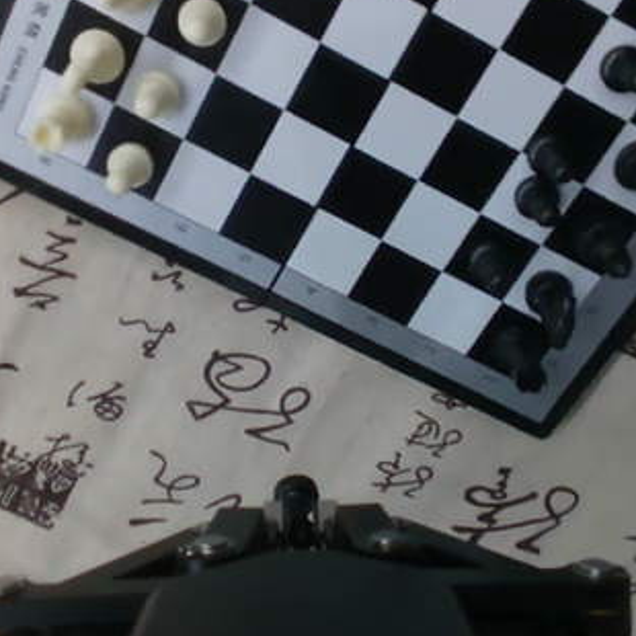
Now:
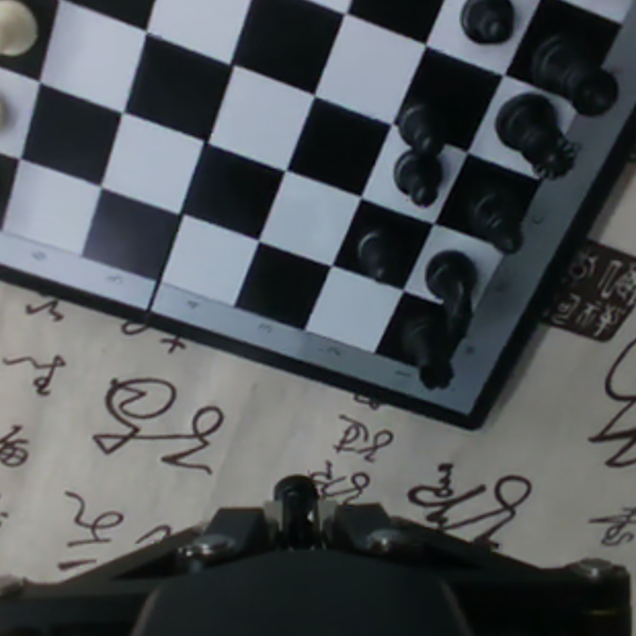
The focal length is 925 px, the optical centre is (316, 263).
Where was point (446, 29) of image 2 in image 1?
[584, 75]
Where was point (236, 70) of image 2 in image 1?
[392, 86]
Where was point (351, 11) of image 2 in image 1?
[504, 48]
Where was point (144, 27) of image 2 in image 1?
[319, 38]
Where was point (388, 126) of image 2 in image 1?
[517, 152]
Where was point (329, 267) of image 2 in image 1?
[439, 272]
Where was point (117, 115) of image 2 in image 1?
[278, 112]
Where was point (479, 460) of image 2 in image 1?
[536, 468]
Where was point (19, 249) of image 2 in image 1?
[165, 219]
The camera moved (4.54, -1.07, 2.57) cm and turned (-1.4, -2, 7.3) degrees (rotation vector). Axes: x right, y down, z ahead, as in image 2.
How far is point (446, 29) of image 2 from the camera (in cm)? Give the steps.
Same point in image 1: (584, 75)
Lens distortion: small
Corrected for the turn = (584, 75) rotated by (1.4, 2, -7.3) degrees = (593, 14)
Disparity in x = 593 − 446 = 147 px
Pixels from centre = 593 − 316 = 277 px
Depth = (focal length × move right − pixels from centre × move ahead) / disparity = (925 × 4.54 − 277 × 2.57) / 147 = (4199.5 − 711.89) / 147 = 3487.61 / 147 = 23.7 cm
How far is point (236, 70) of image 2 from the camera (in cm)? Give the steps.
Same point in image 1: (392, 86)
Lens distortion: small
Corrected for the turn = (392, 86) rotated by (1.4, 2, -7.3) degrees = (400, 52)
Disparity in x = 400 − 236 = 164 px
Pixels from centre = 400 − 316 = 84 px
Depth = (focal length × move right − pixels from centre × move ahead) / disparity = (925 × 4.54 − 84 × 2.57) / 164 = (4199.5 − 215.88) / 164 = 3983.62 / 164 = 24.3 cm
